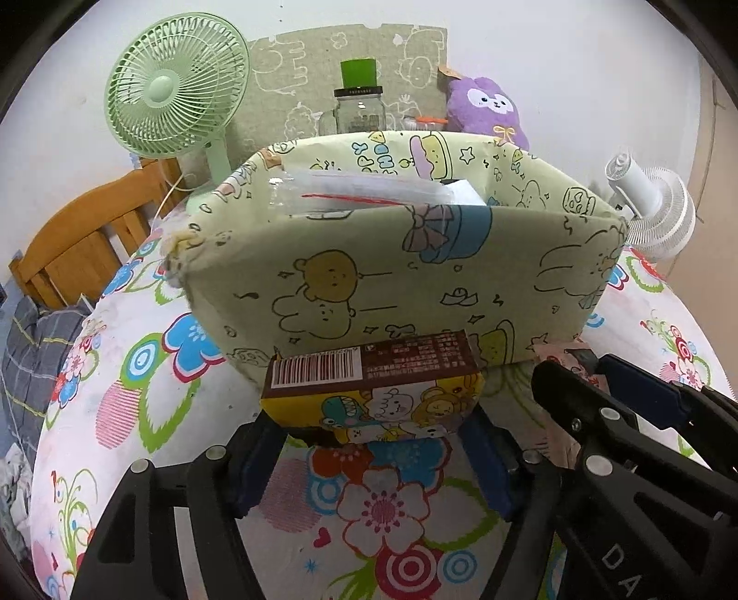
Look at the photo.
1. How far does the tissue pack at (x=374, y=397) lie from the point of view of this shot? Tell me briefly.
Depth: 8.5 cm.
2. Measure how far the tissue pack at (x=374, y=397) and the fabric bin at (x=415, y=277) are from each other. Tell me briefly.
Around 4.2 cm.
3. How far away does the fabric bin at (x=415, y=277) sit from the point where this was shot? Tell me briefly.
Roughly 9.6 cm.
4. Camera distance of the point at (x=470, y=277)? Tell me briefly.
9.7 cm.
